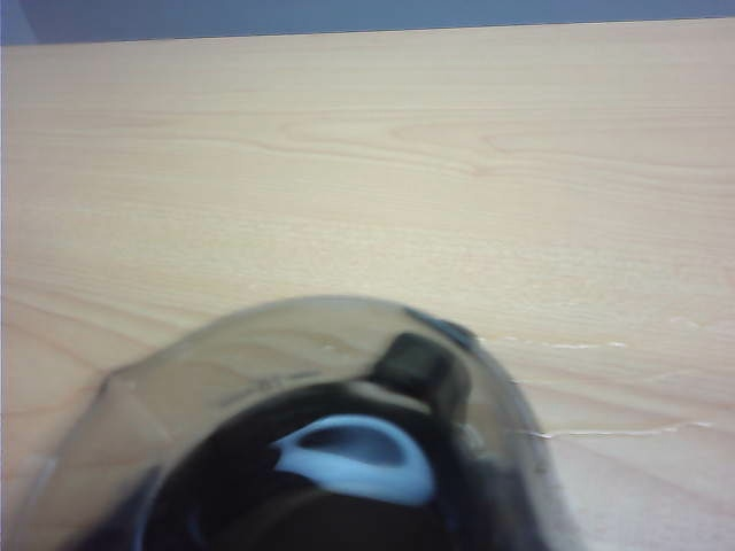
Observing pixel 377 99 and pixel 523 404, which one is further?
pixel 377 99

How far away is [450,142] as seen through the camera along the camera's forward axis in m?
0.261

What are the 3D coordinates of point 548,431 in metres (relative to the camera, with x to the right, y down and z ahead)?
(0.043, 0.039, 0.129)

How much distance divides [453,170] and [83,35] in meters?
0.494

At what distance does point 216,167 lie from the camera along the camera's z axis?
27.1 centimetres

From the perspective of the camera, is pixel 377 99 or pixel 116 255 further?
pixel 377 99

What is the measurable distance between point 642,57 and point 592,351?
25.5 cm

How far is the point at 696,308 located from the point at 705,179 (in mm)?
80

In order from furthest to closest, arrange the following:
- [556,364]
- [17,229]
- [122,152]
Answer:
[122,152] > [17,229] > [556,364]

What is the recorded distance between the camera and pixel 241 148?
28.6 centimetres

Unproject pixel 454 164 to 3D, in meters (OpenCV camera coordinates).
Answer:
(0.037, -0.051, 0.243)

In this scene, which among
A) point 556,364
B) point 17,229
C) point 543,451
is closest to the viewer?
point 543,451

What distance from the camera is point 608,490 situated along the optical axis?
115 mm

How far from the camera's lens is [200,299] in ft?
0.610

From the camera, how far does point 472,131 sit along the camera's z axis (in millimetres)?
268

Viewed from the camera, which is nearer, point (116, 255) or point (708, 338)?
point (708, 338)

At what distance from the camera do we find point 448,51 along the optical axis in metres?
0.376

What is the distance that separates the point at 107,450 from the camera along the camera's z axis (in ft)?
0.446

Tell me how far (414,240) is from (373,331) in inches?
2.05

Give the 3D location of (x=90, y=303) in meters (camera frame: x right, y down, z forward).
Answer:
(-0.103, 0.011, 0.191)

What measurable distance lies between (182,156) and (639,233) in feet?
0.746

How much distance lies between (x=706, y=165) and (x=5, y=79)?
0.543 m

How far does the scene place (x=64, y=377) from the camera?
0.163m
